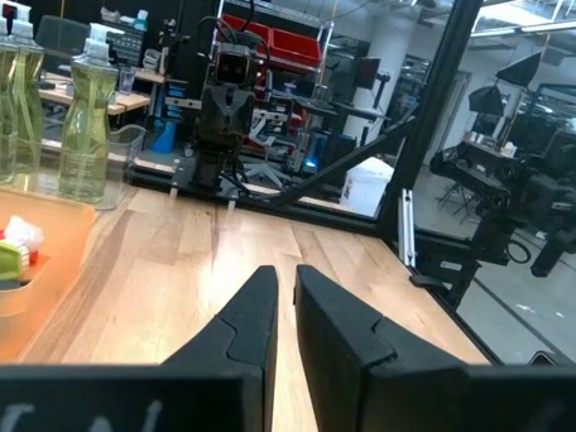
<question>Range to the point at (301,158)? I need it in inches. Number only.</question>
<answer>171.8</answer>
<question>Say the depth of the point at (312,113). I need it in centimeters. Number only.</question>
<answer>415.6</answer>
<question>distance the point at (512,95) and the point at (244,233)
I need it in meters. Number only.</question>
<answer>5.266</answer>
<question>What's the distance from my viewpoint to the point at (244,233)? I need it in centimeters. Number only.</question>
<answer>65.6</answer>
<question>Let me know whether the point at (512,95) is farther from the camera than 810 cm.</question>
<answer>No.</answer>
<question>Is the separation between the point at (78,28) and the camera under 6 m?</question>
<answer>Yes.</answer>
